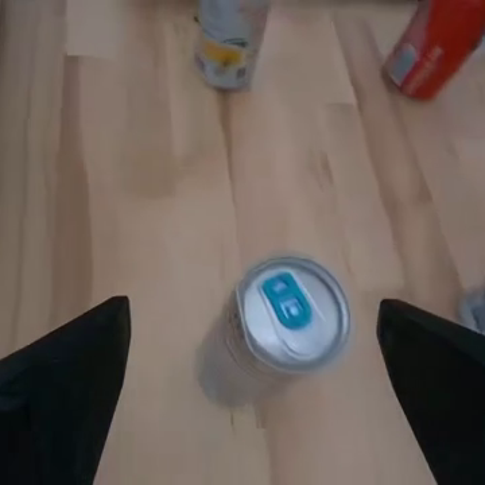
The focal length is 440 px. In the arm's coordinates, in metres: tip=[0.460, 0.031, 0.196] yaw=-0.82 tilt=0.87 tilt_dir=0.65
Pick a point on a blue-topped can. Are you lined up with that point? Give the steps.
Blue-topped can: pixel (275, 338)
Where the gripper would land if lowered straight down: (206, 426)
Gap right in the picture ≈ 0.018 m
Gap up in the picture ≈ 0.018 m
Picture right, in the arm's axes = (cos(yaw), sin(yaw)) = (cos(-0.82), sin(-0.82)) = (0.682, -0.731)
Picture up, in the arm's axes = (-sin(yaw), cos(yaw)) = (0.731, 0.682)
Move = gap right × picture right + gap up × picture up = 0.018 × (0.682, -0.731) + 0.018 × (0.731, 0.682) = (0.025, -0.001) m
Goal = tip + move = (0.460, 0.031) + (0.025, -0.001) = (0.485, 0.030) m
Distance to move = √(0.025² + (-0.001)²) = 0.025 m
Lined up (within 0.02 m)? 0.025 ≥ 0.02, so no
